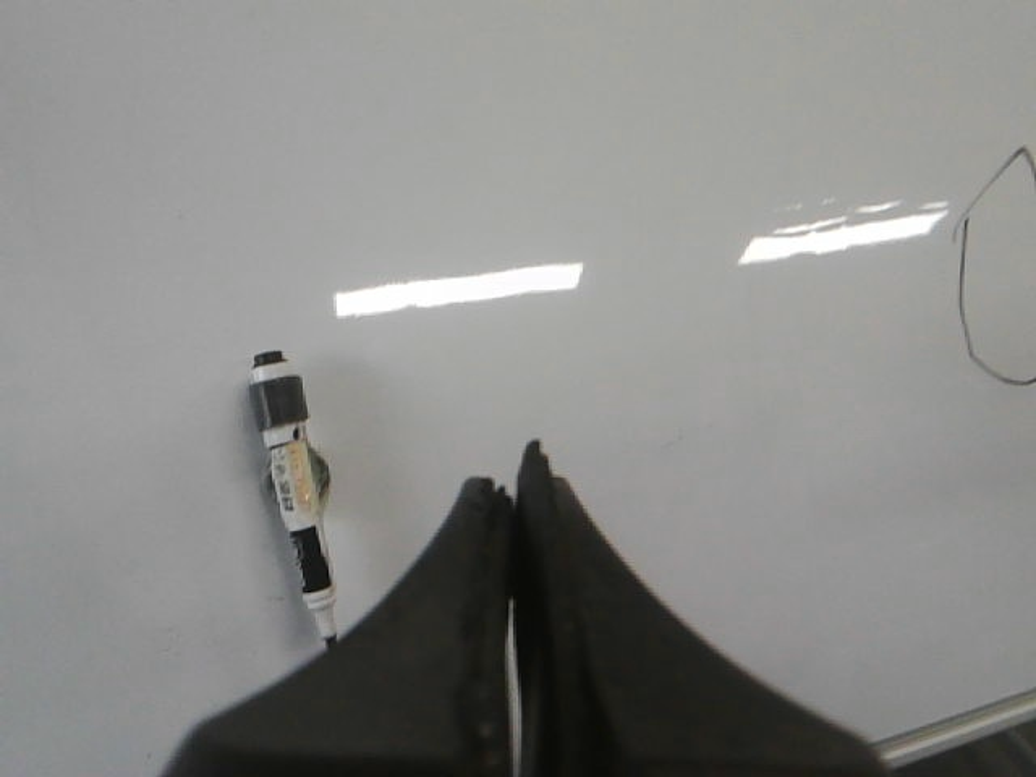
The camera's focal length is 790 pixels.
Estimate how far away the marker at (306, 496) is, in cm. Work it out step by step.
Actual span ≈ 2.4 cm
Endpoints: (279, 503), (326, 492)
Span in pixels = √((326 − 279)² + (503 − 492)²) = 48 px
Depth = focal length × actual span / span in pixels = 790 × 2.4 / 48 = 39.5 cm
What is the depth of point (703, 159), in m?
0.440
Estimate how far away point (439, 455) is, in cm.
40.1
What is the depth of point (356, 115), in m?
0.387
